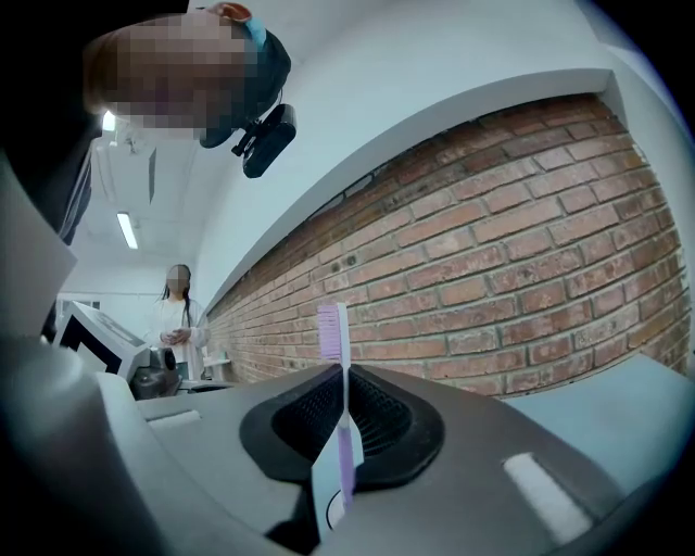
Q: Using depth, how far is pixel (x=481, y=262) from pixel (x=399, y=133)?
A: Roughly 358 mm in a straight line.
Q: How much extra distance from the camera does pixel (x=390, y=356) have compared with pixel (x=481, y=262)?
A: 119 mm more distance.
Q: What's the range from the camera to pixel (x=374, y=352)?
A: 451 mm from the camera.
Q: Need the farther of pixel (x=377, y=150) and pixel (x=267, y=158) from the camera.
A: Pixel (x=377, y=150) is more distant.
